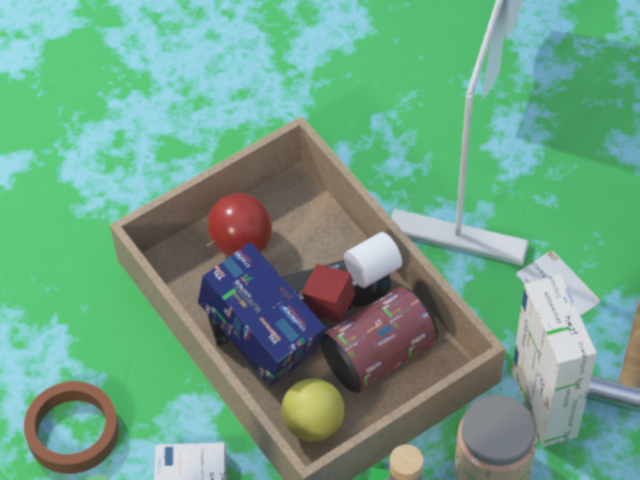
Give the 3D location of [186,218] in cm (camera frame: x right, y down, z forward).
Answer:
(-15.4, -2.5, 197.8)

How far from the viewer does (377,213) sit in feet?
6.268

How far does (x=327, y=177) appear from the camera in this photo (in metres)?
1.991

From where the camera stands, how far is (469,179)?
2.025 meters

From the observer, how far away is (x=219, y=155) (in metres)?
2.051

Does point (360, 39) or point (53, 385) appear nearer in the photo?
point (53, 385)

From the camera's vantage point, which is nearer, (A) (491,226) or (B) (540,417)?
(B) (540,417)

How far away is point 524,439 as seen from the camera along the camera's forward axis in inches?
67.86

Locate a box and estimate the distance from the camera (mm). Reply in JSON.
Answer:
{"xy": [260, 314], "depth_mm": 1806}

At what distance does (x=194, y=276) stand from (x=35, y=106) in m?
0.323

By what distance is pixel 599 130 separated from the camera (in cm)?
206.0

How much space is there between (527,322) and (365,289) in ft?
0.711

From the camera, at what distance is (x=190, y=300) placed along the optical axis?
6.358ft

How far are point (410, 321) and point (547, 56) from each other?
46.5cm

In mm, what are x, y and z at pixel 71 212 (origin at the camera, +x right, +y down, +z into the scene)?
(-291, -32, 2011)

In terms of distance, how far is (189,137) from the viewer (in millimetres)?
2067

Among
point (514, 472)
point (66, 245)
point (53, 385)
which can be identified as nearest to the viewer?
point (514, 472)

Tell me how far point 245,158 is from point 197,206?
79 millimetres

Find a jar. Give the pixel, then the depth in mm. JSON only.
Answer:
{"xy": [496, 441], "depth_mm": 1723}
